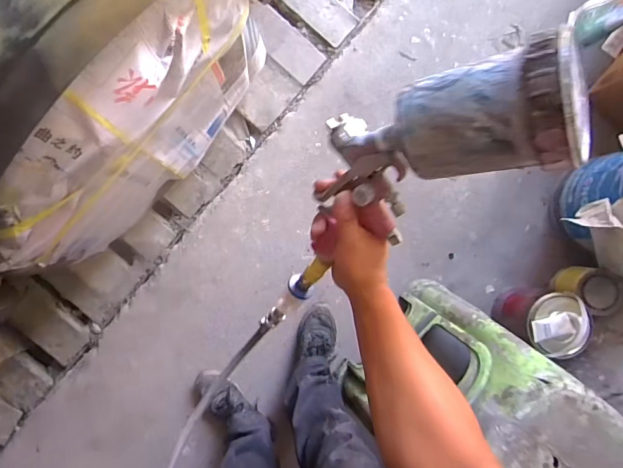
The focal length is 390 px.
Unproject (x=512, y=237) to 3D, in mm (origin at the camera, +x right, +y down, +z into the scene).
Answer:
(558, 10, 1128)

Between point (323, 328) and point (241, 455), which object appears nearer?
point (241, 455)

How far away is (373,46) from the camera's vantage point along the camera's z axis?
3.441 ft

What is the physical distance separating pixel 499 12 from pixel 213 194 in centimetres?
90.8

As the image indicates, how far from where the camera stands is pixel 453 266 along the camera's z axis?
111.4cm

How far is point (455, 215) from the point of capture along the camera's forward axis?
1.090 meters

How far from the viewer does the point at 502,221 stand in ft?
3.648

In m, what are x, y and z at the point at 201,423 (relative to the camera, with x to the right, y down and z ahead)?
(-0.288, 0.493, 1.006)

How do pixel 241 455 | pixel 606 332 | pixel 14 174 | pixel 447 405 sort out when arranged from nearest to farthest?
pixel 447 405 → pixel 14 174 → pixel 241 455 → pixel 606 332

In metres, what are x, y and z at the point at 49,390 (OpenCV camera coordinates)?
(-0.699, 0.418, 1.010)

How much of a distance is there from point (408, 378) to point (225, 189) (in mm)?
733

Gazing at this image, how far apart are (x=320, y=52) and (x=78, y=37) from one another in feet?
2.661

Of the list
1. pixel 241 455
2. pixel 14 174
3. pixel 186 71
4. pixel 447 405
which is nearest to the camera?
pixel 447 405

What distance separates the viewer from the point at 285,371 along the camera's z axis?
1051 mm

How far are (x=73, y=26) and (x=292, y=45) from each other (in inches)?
31.86

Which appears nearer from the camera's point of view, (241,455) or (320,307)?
(241,455)

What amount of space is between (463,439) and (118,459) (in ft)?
3.191

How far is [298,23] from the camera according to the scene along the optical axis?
1035 mm

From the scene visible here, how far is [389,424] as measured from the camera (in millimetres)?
402

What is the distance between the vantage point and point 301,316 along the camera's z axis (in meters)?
1.031

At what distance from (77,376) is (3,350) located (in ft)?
0.687

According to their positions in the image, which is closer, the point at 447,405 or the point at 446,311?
the point at 447,405

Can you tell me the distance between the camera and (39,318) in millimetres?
1007
